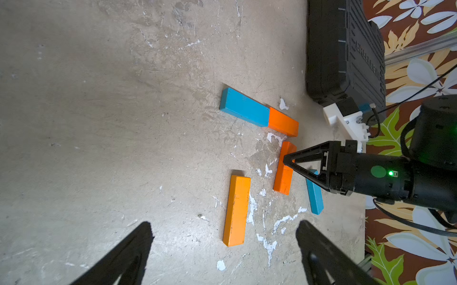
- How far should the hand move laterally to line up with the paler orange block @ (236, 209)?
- Right: 13 millimetres.
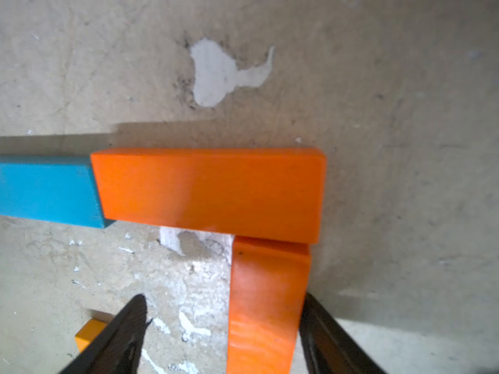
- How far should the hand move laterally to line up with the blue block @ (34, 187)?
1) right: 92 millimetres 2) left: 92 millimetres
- 2)
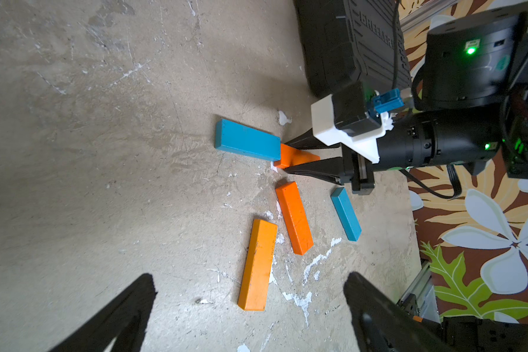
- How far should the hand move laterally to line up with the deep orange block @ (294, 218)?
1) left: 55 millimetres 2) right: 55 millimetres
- 2)
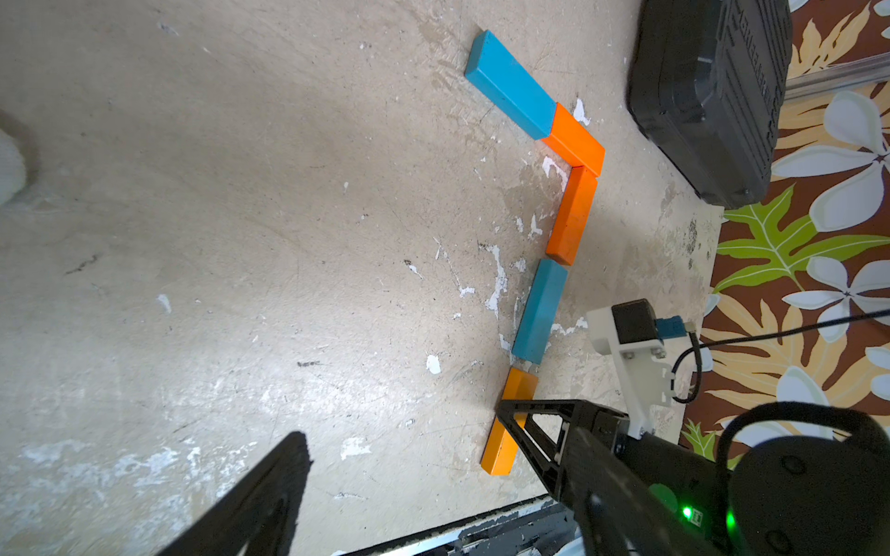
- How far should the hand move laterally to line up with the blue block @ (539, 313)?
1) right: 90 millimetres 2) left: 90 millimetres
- 1)
